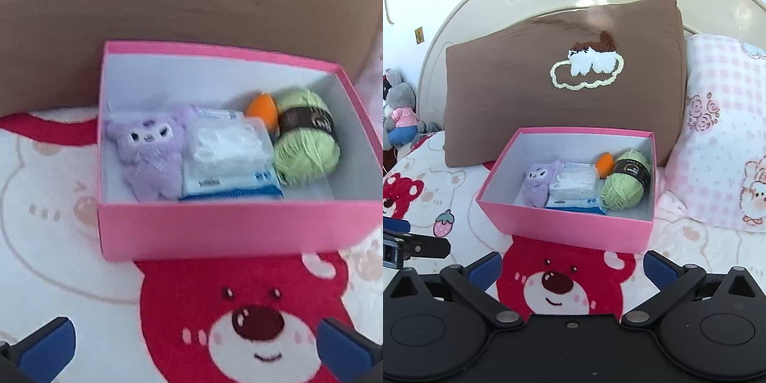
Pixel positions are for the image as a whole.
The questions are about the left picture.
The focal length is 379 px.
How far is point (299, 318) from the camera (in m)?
0.369
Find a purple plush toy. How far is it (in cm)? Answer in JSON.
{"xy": [148, 158], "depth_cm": 38.7}
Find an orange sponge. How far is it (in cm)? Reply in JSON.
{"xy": [262, 109], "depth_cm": 43.0}
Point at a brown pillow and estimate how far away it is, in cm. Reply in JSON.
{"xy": [113, 11], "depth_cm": 34.5}
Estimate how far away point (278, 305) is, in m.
0.373
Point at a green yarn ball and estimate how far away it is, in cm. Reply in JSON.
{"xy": [307, 137], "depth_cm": 39.5}
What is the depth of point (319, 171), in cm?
40.5
